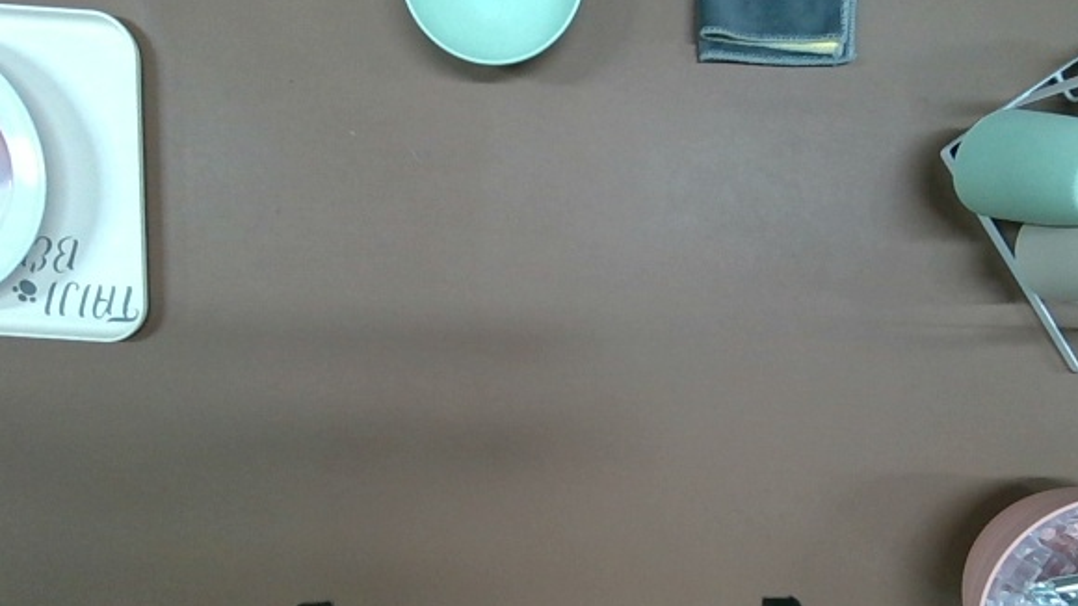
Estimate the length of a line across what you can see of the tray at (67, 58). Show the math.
Physical size ≈ 27.2 cm
Edge pixels: (74, 10), (74, 339)
Apparent size = 339 - 10 = 329 px
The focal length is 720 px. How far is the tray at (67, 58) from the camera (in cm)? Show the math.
Distance = focal length · physical size / apparent size = 720 · 27.2 / 329 = 59.5 cm
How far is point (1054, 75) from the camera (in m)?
0.563
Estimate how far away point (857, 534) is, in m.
0.627
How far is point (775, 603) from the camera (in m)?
0.143
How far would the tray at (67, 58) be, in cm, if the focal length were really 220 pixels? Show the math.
Distance = focal length · physical size / apparent size = 220 · 27.2 / 329 = 18.2 cm
